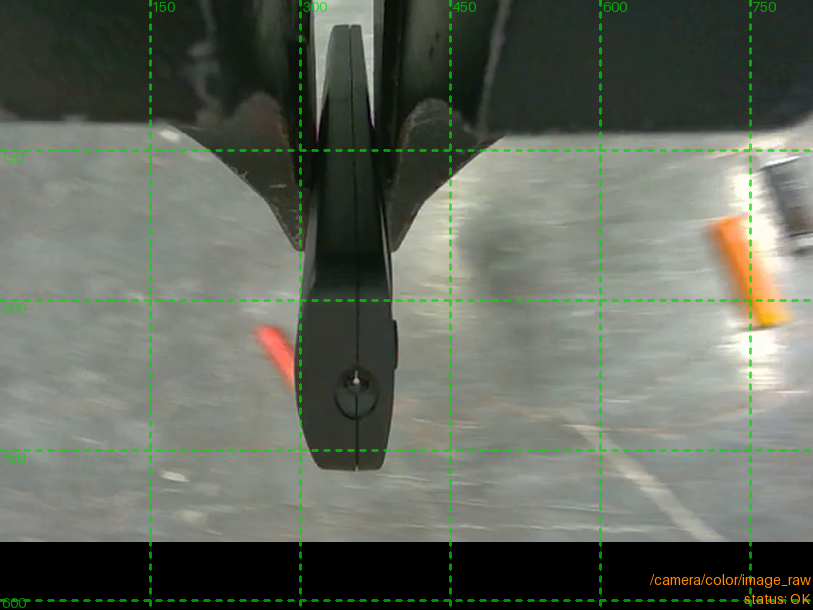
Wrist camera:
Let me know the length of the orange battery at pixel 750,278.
Around 4.5 cm.
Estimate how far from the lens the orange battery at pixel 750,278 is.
Around 21.4 cm.
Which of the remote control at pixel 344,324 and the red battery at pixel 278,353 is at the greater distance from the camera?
The red battery.
